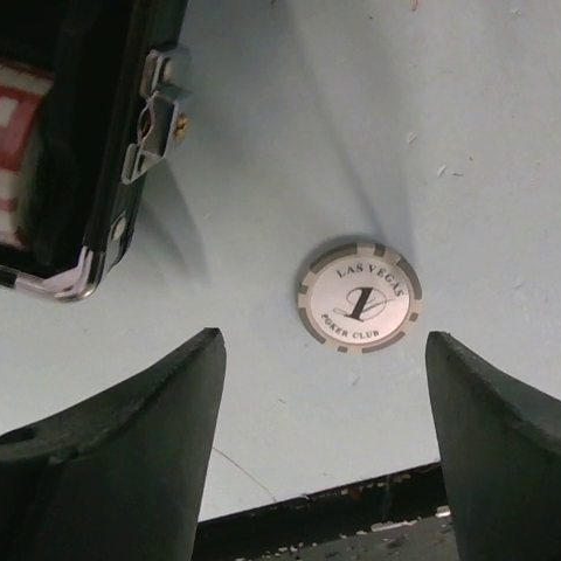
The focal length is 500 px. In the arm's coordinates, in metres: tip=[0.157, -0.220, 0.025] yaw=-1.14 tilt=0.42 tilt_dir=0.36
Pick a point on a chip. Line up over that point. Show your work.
Chip: at (360, 286)
Going straight down, the gripper lands at: (319, 309)
Gap right in the picture: about 0.014 m
Gap up in the picture: about 0.008 m
Picture right, in the arm's axes = (cos(yaw), sin(yaw)) = (cos(-1.14), sin(-1.14)) = (0.418, -0.909)
Picture up, in the arm's axes = (-sin(yaw), cos(yaw)) = (0.909, 0.418)
Move = gap right * picture right + gap up * picture up = 0.014 * (0.418, -0.909) + 0.008 * (0.909, 0.418) = (0.013, -0.009) m
Target = tip + move = (0.157, -0.220) + (0.013, -0.009) = (0.170, -0.229) m
Length of the move = sqrt(0.013^2 + (-0.009)^2) = 0.016 m
Lined up already (within 0.02 m)? 0.016 < 0.02, so yes
